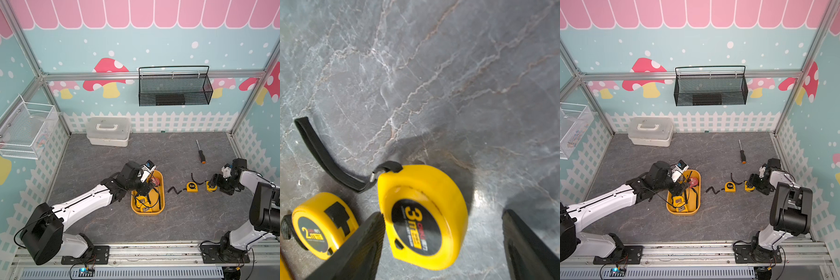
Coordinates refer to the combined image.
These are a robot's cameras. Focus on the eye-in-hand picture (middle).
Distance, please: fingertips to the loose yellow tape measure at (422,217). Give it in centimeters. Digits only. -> 1.5
